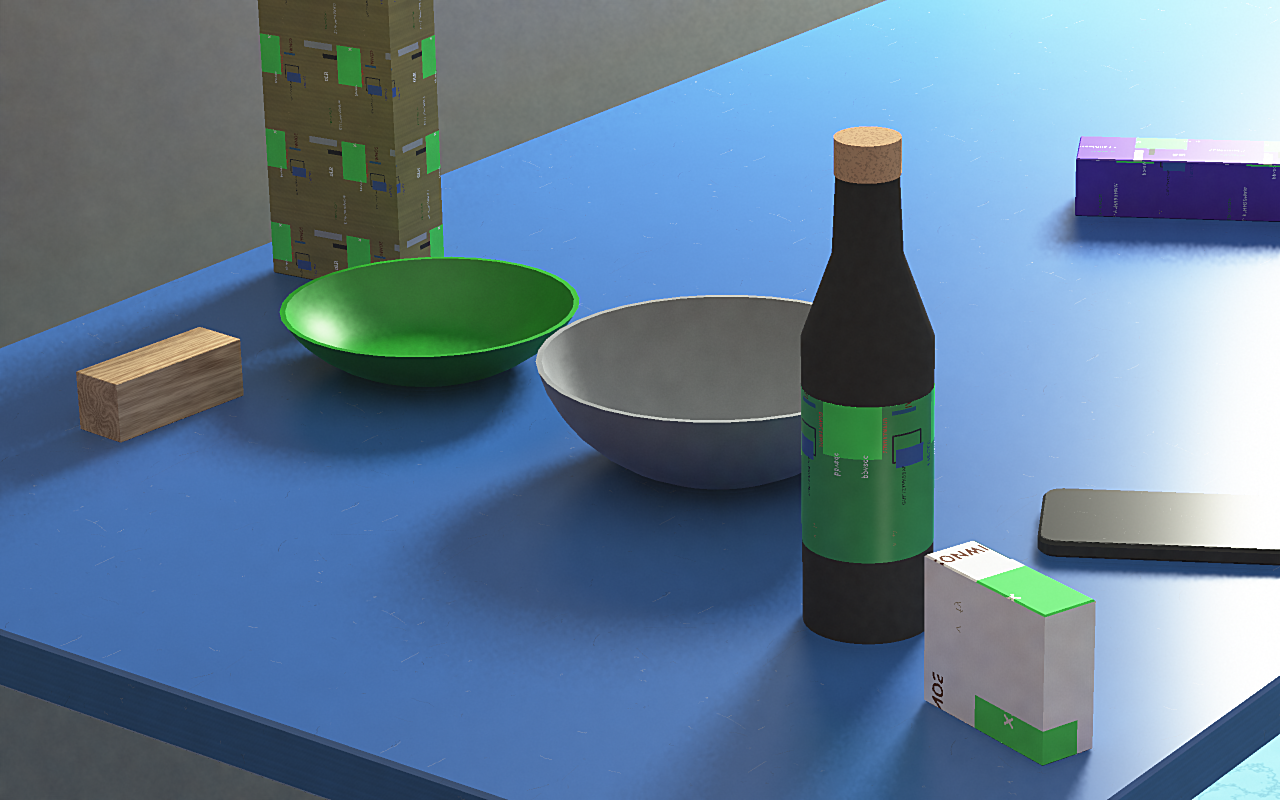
Exceeds 0.11 feet in width: the bottle? True or false?
true
Give me a length estimate for the bottle. Measure in feet. Digits only.
0.8
What's the distance to the bottle from the camera position (feet)? Digits only.
5.6
Quick one: depth of the bowl located at (429, 318) (feet)? Digits only.
7.0
